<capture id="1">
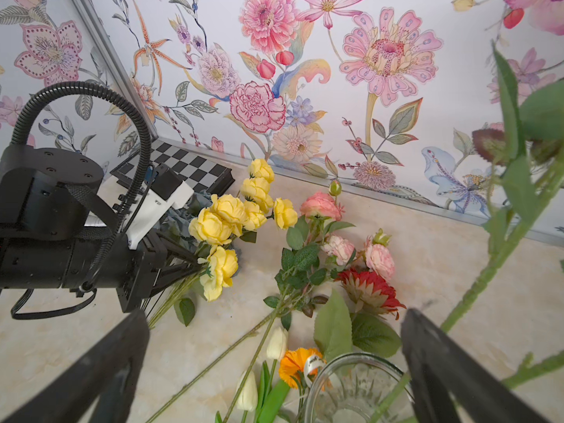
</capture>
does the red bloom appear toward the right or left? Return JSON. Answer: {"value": "right"}
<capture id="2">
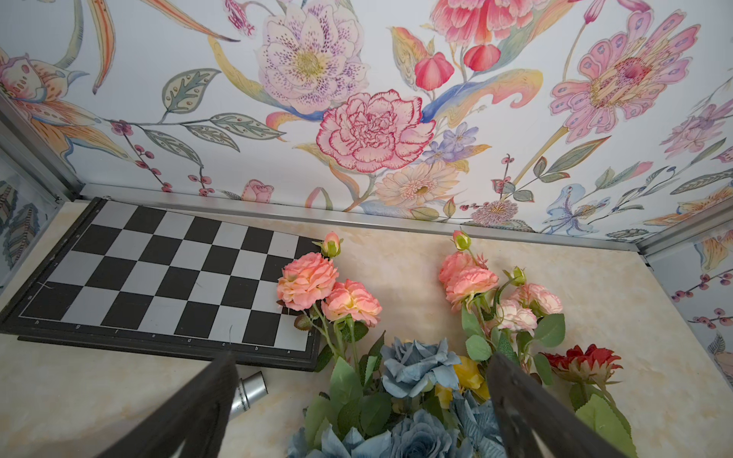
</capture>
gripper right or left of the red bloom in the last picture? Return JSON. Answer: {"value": "left"}
